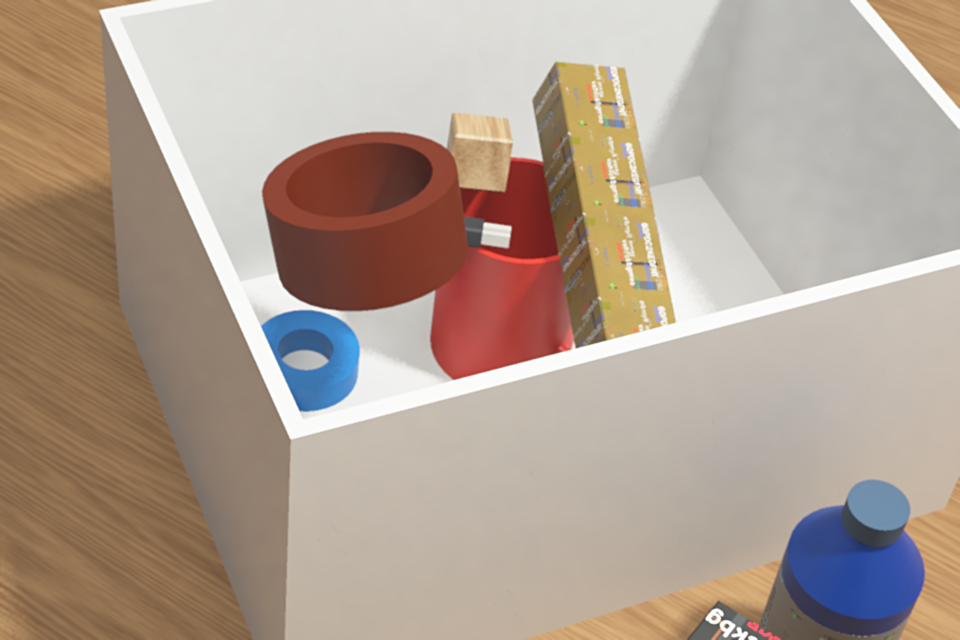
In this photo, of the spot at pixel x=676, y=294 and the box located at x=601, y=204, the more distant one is the spot at pixel x=676, y=294.
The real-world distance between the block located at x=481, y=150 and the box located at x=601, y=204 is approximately 3.0 inches.
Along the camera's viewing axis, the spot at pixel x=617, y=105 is 41.0 inches out.
